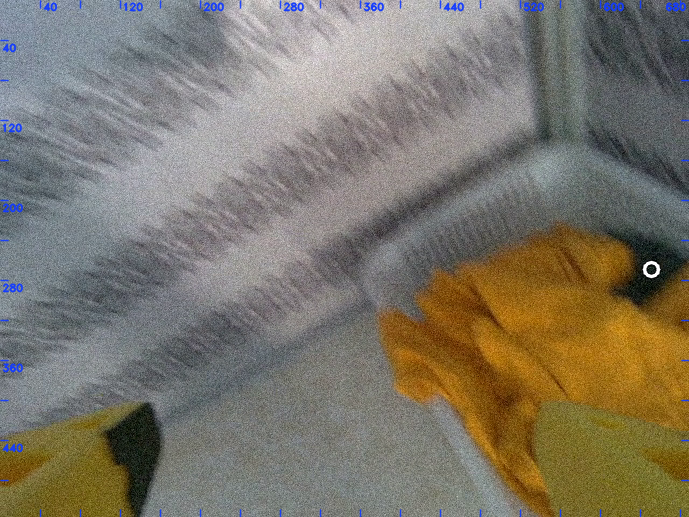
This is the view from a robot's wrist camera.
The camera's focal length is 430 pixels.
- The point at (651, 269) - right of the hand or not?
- yes
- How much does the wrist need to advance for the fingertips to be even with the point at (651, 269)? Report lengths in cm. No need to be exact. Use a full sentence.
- The point at (651, 269) lies ahead of the gripper tips, along the gripper axis, by 24 centimeters.
